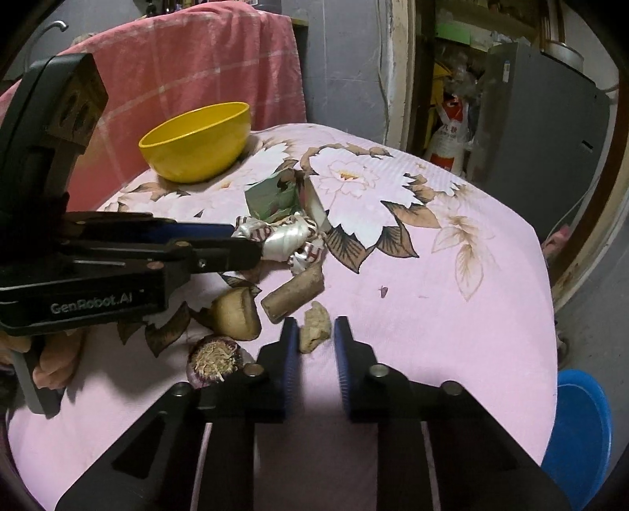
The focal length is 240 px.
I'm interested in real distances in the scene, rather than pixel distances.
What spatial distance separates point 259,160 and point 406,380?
23.4cm

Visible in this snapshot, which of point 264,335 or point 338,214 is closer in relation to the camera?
point 264,335

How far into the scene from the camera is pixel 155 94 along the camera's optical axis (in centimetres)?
22.2

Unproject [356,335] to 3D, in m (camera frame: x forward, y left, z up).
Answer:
(0.112, -0.022, -0.035)

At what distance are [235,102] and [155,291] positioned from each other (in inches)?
11.23

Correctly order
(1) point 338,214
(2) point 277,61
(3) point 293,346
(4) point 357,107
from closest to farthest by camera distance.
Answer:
1. (3) point 293,346
2. (1) point 338,214
3. (2) point 277,61
4. (4) point 357,107

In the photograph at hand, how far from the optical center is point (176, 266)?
0.282ft

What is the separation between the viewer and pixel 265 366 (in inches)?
3.27

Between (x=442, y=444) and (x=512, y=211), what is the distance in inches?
9.04

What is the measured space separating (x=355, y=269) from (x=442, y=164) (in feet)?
4.744

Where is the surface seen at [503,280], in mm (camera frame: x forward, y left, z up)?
(115, -118, -11)

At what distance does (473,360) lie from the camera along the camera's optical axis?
0.299 ft

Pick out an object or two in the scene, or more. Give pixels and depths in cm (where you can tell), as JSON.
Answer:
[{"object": "small beige scrap", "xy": [315, 326], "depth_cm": 11.6}, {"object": "pink towel", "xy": [189, 67]}, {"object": "brown cylinder", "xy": [293, 291], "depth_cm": 13.0}, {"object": "tan chunk", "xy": [236, 313], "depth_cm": 12.3}, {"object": "blue bin", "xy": [582, 436]}]

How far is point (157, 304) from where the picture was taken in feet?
0.239

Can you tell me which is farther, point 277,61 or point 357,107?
point 357,107

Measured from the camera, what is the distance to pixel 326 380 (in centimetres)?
9.8

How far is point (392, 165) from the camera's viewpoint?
188 millimetres

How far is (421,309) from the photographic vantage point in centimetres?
11.3
